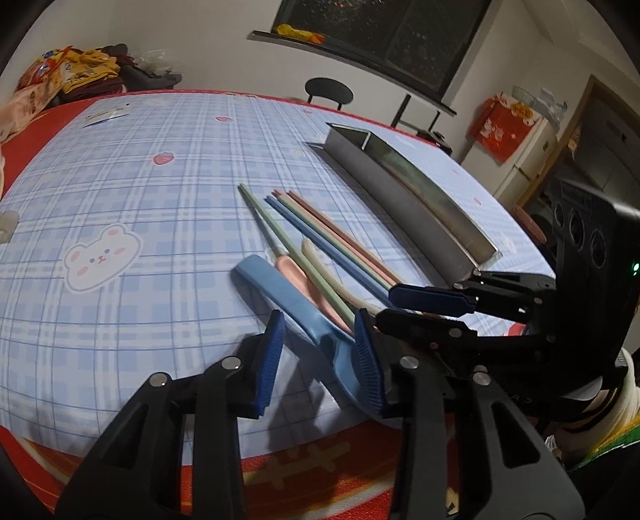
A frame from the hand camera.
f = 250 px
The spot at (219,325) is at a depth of 12.9 cm.
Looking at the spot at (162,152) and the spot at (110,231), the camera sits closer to the spot at (110,231).
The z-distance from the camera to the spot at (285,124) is 38.2 cm.
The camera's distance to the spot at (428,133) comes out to 131.8 cm.
